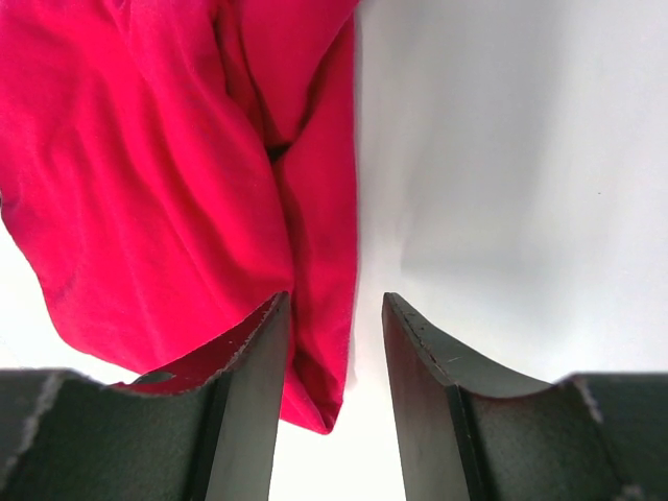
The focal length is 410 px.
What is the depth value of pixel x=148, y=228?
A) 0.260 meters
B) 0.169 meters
B)
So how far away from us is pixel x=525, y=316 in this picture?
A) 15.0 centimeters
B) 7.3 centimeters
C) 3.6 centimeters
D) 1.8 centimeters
A)
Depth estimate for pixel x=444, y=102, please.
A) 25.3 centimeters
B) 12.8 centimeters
B)
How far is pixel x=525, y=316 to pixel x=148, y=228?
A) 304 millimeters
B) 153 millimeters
B)
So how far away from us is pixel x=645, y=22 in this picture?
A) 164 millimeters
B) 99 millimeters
B)
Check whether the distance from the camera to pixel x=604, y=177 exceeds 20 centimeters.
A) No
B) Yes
A)
